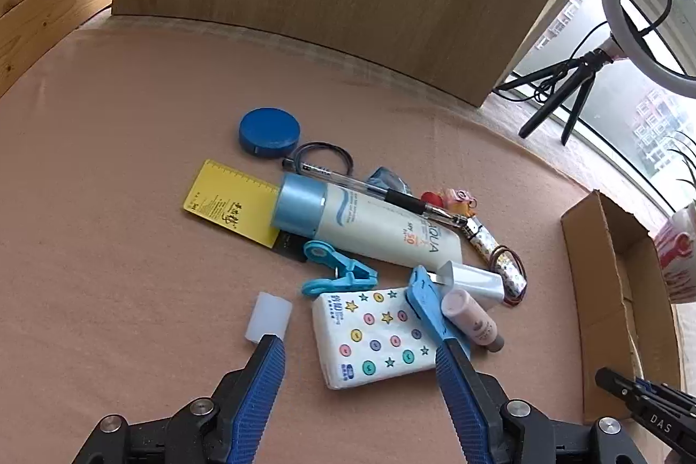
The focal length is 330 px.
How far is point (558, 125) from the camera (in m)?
0.524
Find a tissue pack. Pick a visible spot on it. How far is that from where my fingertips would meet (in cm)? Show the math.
Where the fingertips would meet: at (360, 341), depth ~ 13.1 cm
Tissue pack: at (375, 335), depth ~ 18.0 cm
Ahead = object depth - fingertip depth = 18.0 - 13.1 = 4.9 cm
Right of the fingertips ~ 0.9 cm
Down from the fingertips ~ 0.9 cm
Distance = sqrt(ahead**2 + right**2 + down**2) = sqrt(4.9**2 + 0.9**2 + 0.9**2) = 5.1 cm
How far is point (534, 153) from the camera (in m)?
0.393
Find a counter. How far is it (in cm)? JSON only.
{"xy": [91, 158], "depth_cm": 18.5}
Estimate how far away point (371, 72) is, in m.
0.355
